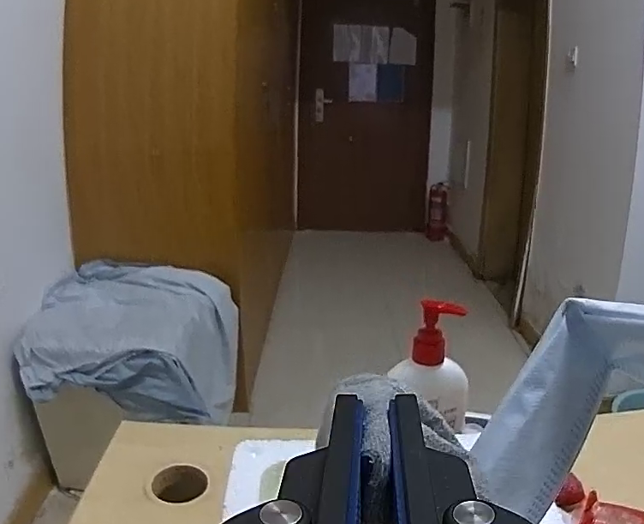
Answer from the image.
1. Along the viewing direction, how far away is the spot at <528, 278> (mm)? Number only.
2425
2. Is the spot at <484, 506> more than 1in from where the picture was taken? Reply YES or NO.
YES.
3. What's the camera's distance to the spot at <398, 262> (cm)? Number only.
355.6
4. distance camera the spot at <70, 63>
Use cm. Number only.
149.6
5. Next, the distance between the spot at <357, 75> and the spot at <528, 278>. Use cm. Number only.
225.1
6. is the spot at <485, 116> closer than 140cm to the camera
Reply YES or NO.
NO.
